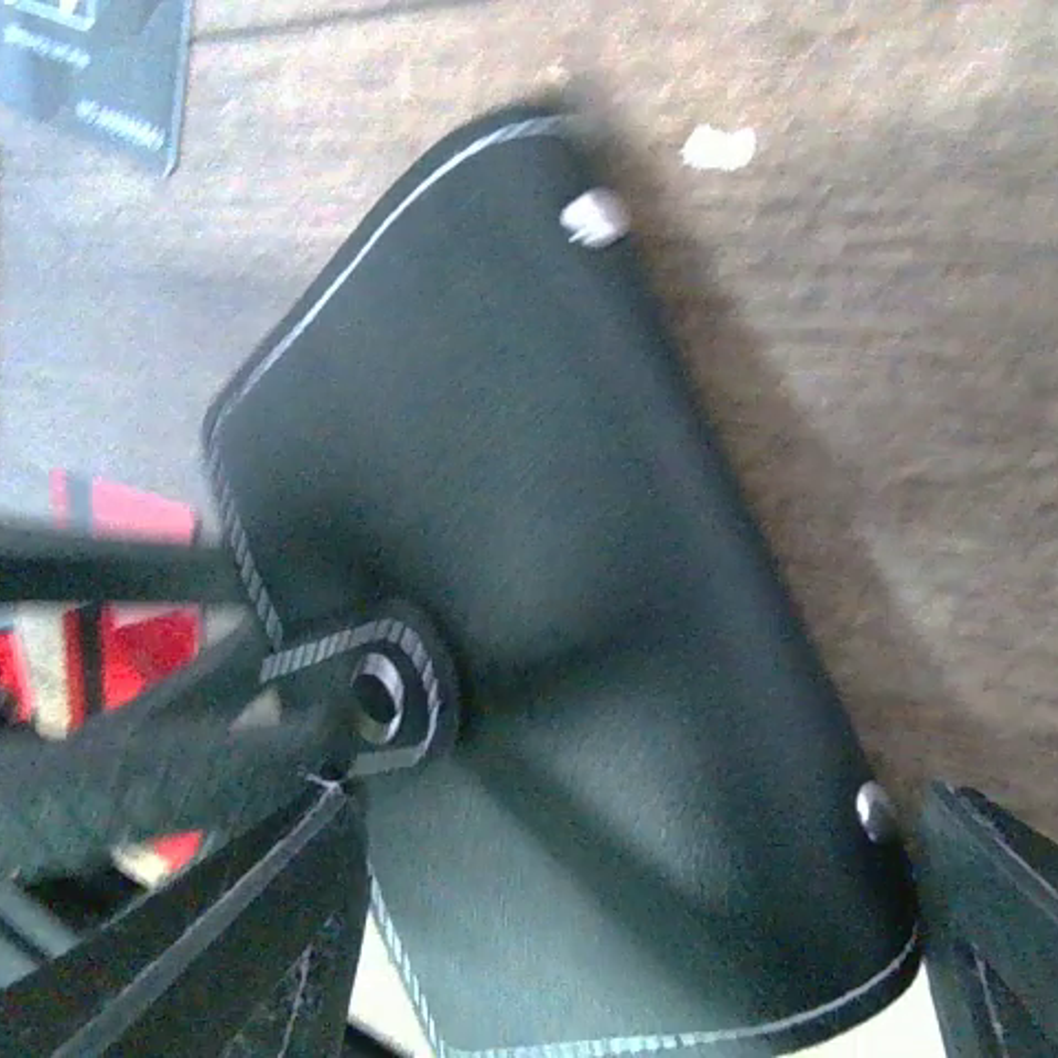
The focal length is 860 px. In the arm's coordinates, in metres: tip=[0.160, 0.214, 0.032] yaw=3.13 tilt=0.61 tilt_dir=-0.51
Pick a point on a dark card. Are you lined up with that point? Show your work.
Dark card: at (93, 67)
Spot straight below the gripper: (651, 830)
Error right in the picture ≈ -0.129 m
Error up in the picture ≈ 0.110 m
Picture right, in the arm's axes = (cos(yaw), sin(yaw)) = (cos(3.13), sin(3.13)) = (-1.000, 0.012)
Picture up, in the arm's axes = (-sin(yaw), cos(yaw)) = (-0.012, -1.000)
Move = error right · picture right + error up · picture up = -0.129 · (-1.000, 0.012) + 0.110 · (-0.012, -1.000) = (0.128, -0.112) m
New position = tip + move = (0.160, 0.214) + (0.128, -0.112) = (0.288, 0.102) m
Distance to move = √(0.128² + (-0.112)²) = 0.170 m
Lined up (within 0.02 m)? 0.170 ≥ 0.02, so no
